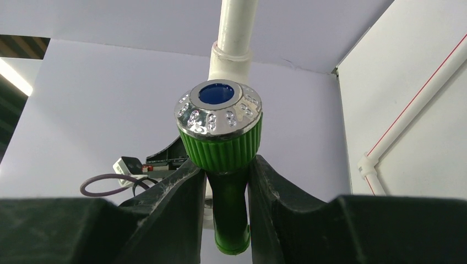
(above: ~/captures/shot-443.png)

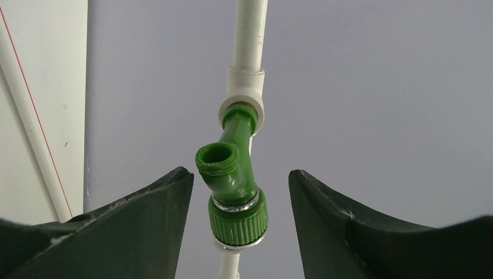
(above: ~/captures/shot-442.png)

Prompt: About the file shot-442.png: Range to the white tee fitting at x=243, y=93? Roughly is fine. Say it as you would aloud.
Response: Eight inches.

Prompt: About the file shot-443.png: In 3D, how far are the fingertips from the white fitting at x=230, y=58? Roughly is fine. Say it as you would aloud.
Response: Three inches.

